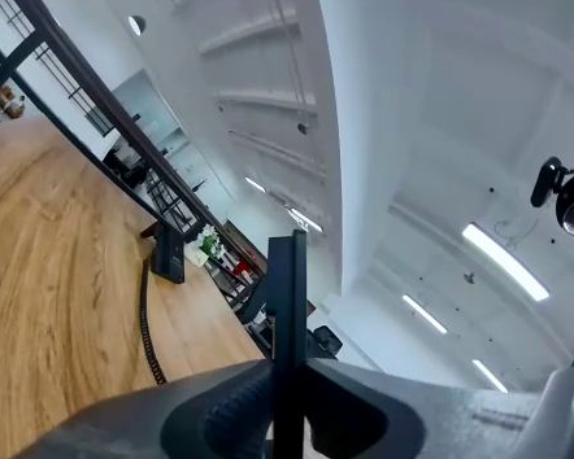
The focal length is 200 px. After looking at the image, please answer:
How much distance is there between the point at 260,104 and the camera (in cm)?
432.2

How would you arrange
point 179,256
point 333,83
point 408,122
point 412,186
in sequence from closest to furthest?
point 179,256 → point 333,83 → point 408,122 → point 412,186

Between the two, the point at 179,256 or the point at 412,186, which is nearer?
the point at 179,256

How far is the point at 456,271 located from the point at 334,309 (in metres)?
2.938

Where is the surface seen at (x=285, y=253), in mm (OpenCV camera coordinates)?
(-1, 14, 112)

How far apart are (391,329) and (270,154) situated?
18.244 feet

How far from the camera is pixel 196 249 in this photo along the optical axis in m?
0.874

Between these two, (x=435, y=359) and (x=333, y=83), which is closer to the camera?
(x=333, y=83)

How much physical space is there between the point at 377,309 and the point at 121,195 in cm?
532.5

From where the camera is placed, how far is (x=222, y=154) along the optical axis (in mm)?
6400

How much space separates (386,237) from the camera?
13.204 ft

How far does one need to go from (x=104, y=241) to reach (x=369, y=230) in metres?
3.546

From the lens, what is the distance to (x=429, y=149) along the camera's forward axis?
2.343m

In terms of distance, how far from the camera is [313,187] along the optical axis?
485.7 cm

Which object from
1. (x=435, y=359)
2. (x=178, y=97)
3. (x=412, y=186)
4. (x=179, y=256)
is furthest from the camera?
(x=178, y=97)

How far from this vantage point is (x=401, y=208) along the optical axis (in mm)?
3202

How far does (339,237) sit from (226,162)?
5.120 metres

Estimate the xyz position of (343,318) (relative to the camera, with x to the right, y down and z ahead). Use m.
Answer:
(1.445, 2.213, 4.523)

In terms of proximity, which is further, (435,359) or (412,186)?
(435,359)

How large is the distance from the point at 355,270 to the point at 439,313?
2.331 m

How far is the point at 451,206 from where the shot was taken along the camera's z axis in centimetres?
251.6

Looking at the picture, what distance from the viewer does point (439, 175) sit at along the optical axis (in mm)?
2428

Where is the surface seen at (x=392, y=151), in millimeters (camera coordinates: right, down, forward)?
(1335, -1030, 2315)
